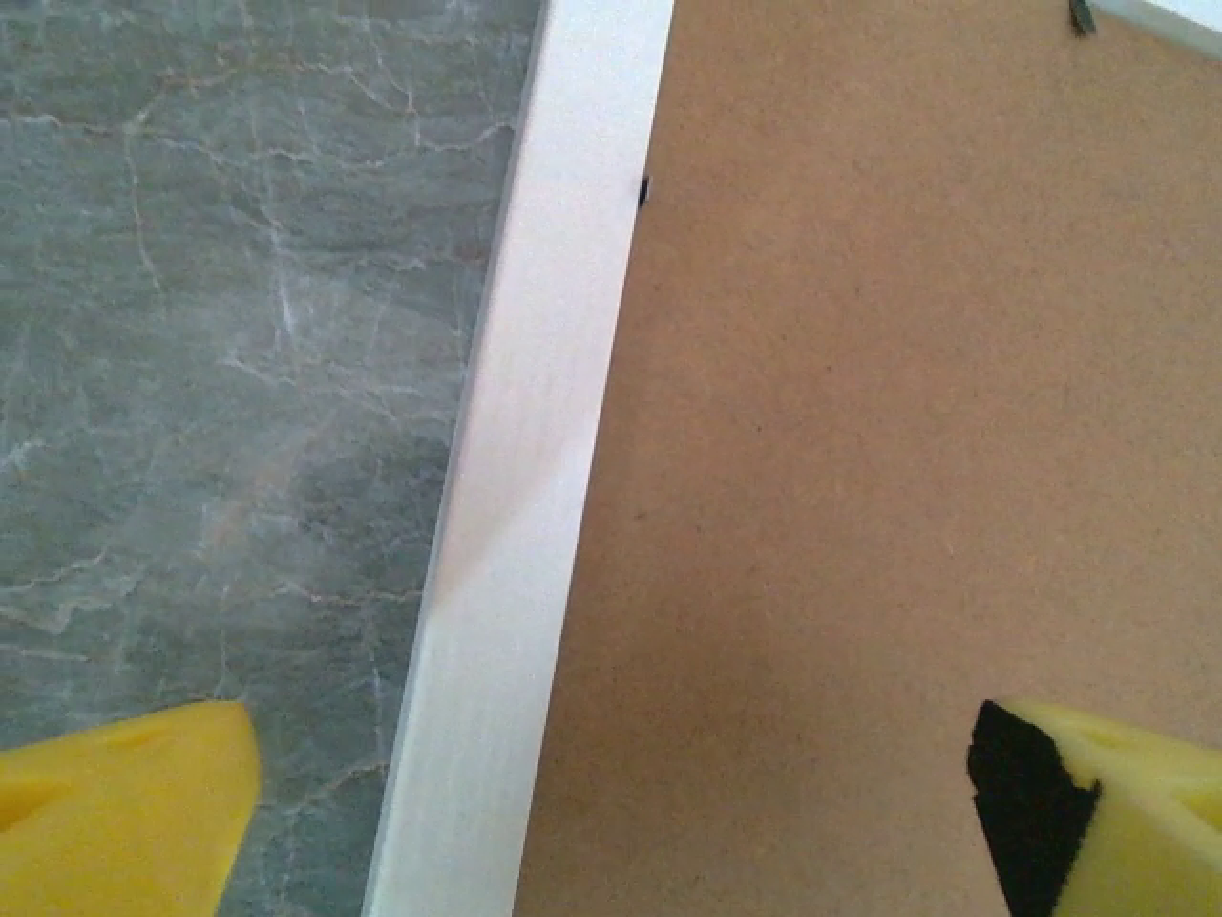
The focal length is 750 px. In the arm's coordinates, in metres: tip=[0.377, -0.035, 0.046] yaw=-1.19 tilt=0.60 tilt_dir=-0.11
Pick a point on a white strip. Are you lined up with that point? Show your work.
White strip: pixel (455, 810)
Spot straight below the gripper: (550, 681)
Offset right in the image ≈ -0.017 m
Offset up in the image ≈ -0.014 m
Image right, in the arm's axes = (cos(yaw), sin(yaw)) = (cos(-1.19), sin(-1.19)) = (0.372, -0.928)
Image up, in the arm's axes = (-sin(yaw), cos(yaw)) = (0.928, 0.372)
Move = offset right * image right + offset up * image up = -0.017 * (0.372, -0.928) + (-0.014) * (0.928, 0.372) = (-0.019, 0.011) m
Goal = tip + move = (0.377, -0.035) + (-0.019, 0.011) = (0.358, -0.024) m
Length of the move = sqrt((-0.019)^2 + 0.011^2) = 0.022 m
Lined up (within 0.02 m)? 0.022 >= 0.02, so no
